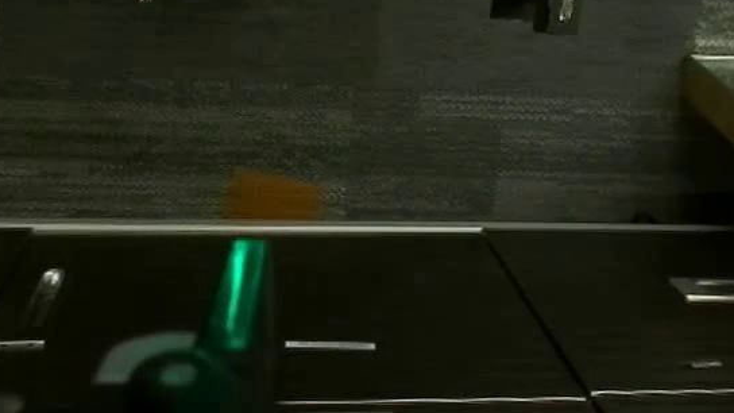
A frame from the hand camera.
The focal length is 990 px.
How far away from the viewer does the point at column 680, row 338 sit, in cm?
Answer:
101.3 centimeters.
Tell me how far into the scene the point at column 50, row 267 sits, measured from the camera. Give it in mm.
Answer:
1088 millimeters.
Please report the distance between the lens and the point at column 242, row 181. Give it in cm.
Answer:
146.3 centimeters.
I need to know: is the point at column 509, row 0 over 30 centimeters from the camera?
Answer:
Yep.
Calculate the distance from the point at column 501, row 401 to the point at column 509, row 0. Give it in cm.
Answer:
39.2 centimeters.
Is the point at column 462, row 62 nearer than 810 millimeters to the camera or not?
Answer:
Nope.
